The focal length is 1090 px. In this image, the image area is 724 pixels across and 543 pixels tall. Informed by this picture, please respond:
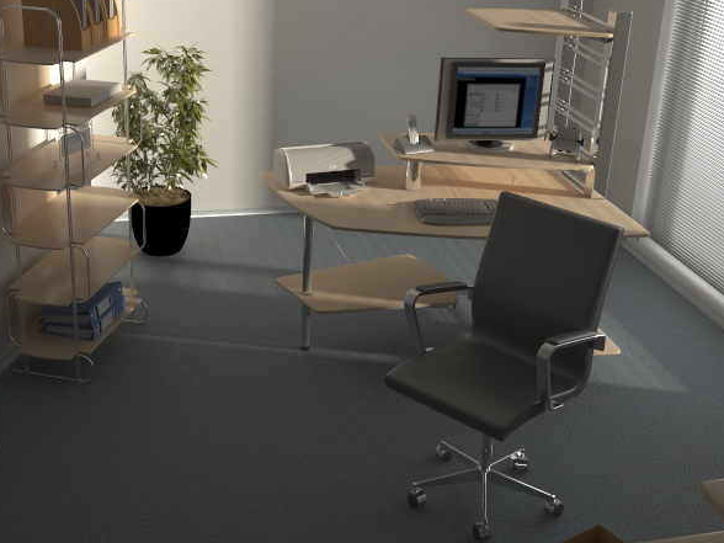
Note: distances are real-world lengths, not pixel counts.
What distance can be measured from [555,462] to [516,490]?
0.87 ft

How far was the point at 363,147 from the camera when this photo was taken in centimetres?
491

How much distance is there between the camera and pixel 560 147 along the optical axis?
4.83 metres

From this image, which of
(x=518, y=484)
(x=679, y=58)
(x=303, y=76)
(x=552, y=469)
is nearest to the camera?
(x=518, y=484)

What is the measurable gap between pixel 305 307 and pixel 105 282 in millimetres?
883

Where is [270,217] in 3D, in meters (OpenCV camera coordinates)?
(-0.54, -0.32, 6.46)

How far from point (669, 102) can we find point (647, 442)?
88.1 inches

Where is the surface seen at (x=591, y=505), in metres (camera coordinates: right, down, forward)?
(0.84, 0.85, 4.02)

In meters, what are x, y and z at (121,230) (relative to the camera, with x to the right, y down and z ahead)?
(-1.36, -0.23, 6.15)

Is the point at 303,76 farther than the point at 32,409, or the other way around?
the point at 303,76

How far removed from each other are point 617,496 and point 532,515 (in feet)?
1.19

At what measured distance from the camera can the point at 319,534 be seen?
378 cm

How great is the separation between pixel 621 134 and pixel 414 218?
2.26 m

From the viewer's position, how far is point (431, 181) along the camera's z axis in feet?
16.3

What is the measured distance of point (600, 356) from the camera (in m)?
5.08

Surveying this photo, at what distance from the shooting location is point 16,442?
419 centimetres

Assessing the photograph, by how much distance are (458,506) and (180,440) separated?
111 centimetres

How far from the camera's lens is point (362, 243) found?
20.2ft

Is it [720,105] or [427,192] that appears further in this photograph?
[720,105]

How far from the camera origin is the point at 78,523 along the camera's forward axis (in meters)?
3.77

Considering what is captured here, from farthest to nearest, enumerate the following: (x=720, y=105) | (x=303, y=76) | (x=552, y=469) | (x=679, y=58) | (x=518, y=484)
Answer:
(x=303, y=76) → (x=679, y=58) → (x=720, y=105) → (x=552, y=469) → (x=518, y=484)

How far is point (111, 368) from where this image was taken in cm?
474

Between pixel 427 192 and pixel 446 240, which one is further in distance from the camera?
pixel 446 240
